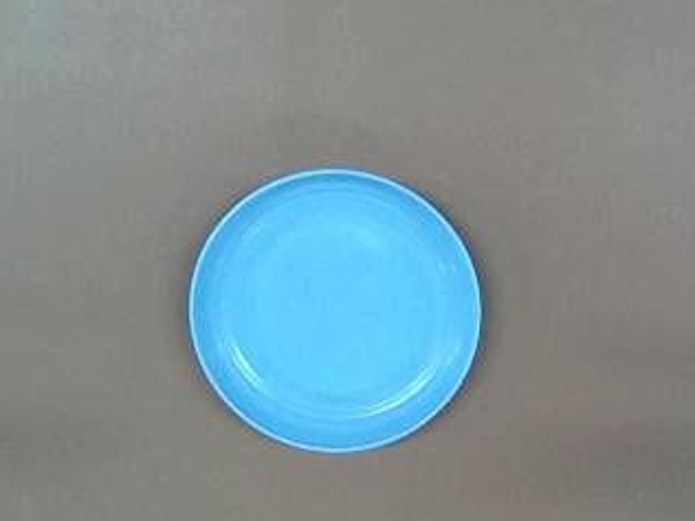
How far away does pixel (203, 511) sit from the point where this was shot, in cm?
63.2 cm from the camera.

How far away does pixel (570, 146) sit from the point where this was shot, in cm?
57.7 cm from the camera.

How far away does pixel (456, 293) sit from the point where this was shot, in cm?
58.3 cm from the camera.

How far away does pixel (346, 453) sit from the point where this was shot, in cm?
61.5 cm from the camera.

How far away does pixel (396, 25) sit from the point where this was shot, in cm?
58.0 cm from the camera.

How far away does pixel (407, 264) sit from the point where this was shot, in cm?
59.0 cm from the camera.

